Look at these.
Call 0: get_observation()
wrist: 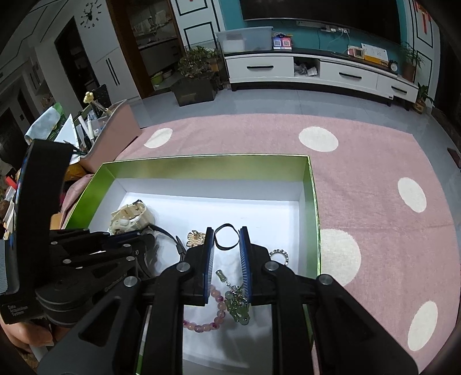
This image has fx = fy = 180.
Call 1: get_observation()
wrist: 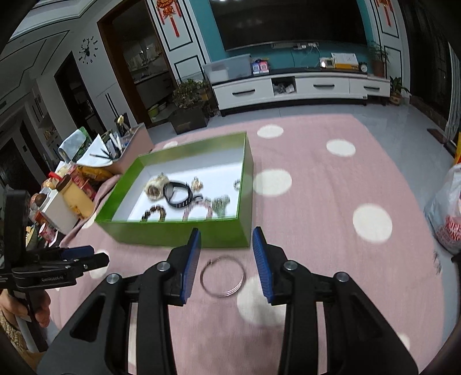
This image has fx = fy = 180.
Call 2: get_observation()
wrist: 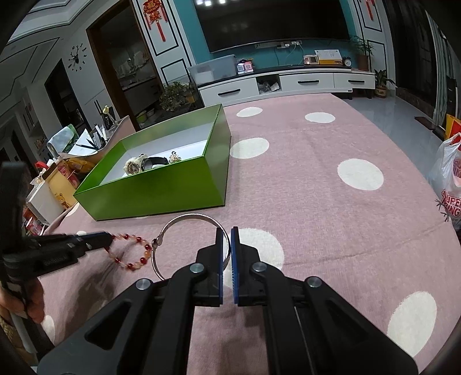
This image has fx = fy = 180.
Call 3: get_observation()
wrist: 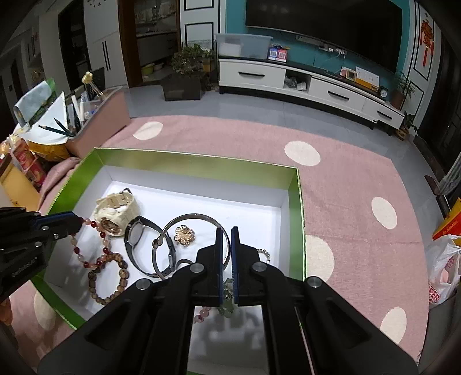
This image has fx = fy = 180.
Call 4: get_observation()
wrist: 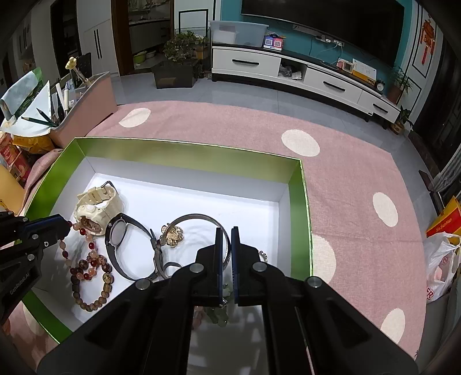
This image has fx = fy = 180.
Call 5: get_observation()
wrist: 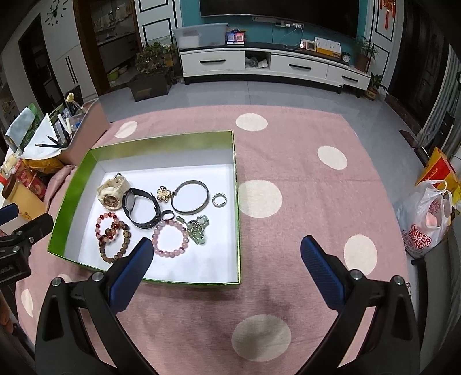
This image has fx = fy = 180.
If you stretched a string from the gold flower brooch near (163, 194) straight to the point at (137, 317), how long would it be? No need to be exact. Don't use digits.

nineteen centimetres

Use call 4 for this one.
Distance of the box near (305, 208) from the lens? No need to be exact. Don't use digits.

twelve centimetres

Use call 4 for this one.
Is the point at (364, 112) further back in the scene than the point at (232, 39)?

yes

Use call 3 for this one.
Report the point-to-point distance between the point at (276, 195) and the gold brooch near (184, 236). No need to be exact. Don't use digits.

twelve centimetres

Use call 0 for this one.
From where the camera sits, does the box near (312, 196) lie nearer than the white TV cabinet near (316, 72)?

yes

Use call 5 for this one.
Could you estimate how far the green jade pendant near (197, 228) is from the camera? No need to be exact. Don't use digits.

twenty-three centimetres

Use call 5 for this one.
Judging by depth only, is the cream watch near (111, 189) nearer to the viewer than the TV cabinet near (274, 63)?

yes

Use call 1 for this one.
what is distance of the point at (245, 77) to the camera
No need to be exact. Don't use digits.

one hundred fifty-one centimetres

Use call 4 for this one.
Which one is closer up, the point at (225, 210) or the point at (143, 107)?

the point at (225, 210)

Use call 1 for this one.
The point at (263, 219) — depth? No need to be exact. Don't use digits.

twenty-six centimetres

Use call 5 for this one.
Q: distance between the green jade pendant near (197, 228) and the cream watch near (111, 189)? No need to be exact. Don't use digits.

fifteen centimetres

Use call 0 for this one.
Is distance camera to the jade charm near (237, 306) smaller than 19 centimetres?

yes

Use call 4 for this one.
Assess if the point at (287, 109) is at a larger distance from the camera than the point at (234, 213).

yes

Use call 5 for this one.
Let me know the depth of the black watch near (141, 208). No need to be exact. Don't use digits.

twenty-six centimetres

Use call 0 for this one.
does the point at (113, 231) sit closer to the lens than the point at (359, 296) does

no

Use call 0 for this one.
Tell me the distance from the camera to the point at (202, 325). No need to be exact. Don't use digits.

thirteen centimetres

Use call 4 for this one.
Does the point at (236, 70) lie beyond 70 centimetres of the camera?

yes

